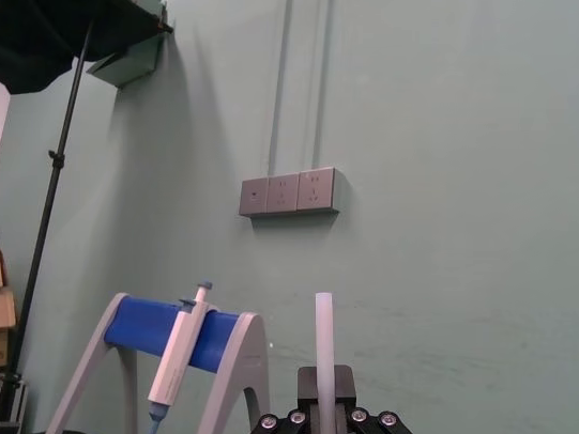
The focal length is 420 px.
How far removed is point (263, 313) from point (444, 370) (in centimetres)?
41.0

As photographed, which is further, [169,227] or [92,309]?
[92,309]

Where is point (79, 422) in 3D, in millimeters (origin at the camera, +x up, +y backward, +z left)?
(-665, -1342, 676)

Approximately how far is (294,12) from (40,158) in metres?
1.53

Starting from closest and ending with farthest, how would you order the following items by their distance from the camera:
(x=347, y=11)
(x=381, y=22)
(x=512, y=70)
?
(x=512, y=70), (x=381, y=22), (x=347, y=11)

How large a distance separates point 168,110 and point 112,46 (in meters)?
0.24

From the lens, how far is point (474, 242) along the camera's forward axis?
2.275 ft

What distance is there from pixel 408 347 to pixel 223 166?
2.209 feet

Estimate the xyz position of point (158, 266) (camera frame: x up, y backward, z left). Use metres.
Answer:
(-0.145, -1.224, 0.378)

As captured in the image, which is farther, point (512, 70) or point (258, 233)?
point (258, 233)

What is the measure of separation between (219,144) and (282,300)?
0.49 m

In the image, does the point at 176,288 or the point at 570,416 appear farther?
the point at 176,288

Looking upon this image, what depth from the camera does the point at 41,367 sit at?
1.56 meters

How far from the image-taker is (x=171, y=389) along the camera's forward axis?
0.46m

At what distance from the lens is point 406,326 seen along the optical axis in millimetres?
733

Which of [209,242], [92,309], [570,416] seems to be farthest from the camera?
[92,309]

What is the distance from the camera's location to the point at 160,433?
1.06 metres

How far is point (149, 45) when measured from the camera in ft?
4.86

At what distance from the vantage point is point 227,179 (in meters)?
1.12

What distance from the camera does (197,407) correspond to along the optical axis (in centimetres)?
100.0

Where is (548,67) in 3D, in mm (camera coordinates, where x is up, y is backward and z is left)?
(245, -683, -425)

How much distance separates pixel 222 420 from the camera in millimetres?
428

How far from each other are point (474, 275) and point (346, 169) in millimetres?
339
